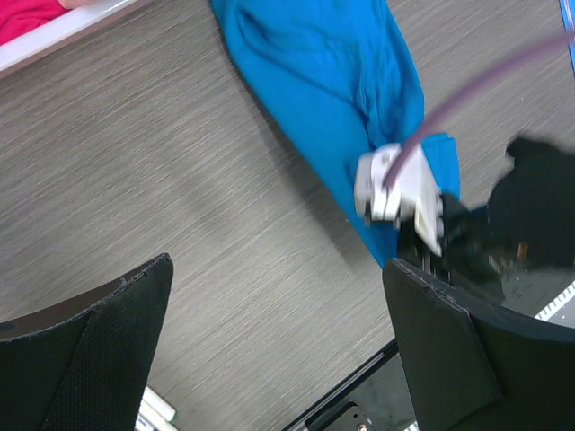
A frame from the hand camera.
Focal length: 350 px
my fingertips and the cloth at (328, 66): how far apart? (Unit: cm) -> Around 31.7 centimeters.
